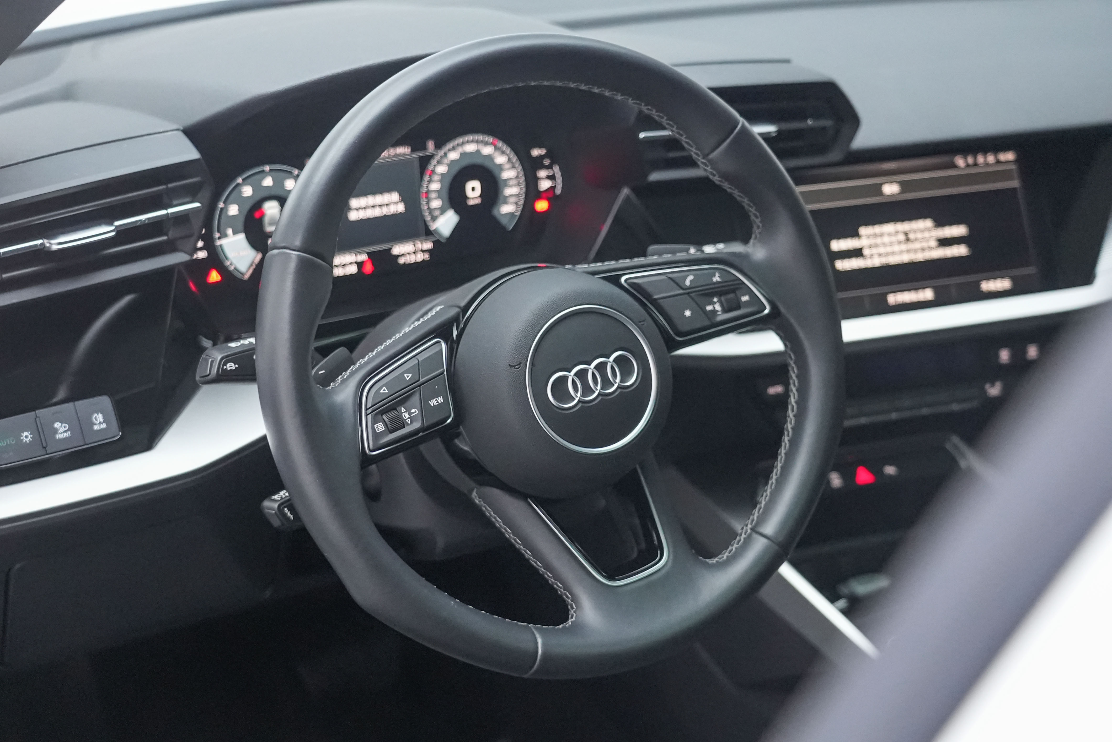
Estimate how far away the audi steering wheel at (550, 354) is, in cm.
94.4
